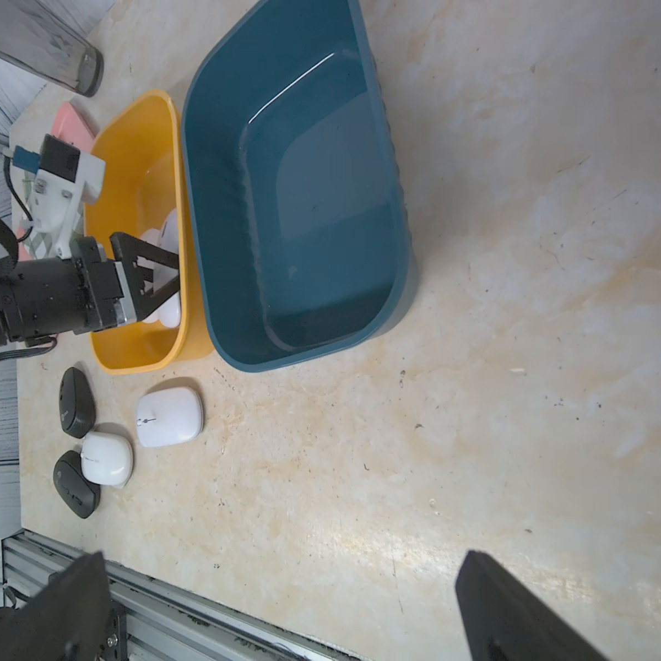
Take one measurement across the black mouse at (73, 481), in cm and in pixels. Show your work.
Actual size ~ 8.5 cm
Opposite edges: (59, 458), (93, 512)
Size in pixels = sqrt((93 - 59)**2 + (512 - 458)**2) = 64 px
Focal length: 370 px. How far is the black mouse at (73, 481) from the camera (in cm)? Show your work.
Depth = focal length * actual size / size in pixels = 370 * 8.5 / 64 = 49.1 cm
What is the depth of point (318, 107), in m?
0.30
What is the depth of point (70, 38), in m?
0.46
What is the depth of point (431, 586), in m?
0.26
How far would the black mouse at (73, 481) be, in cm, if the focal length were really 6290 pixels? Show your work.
Depth = focal length * actual size / size in pixels = 6290 * 8.5 / 64 = 835.4 cm
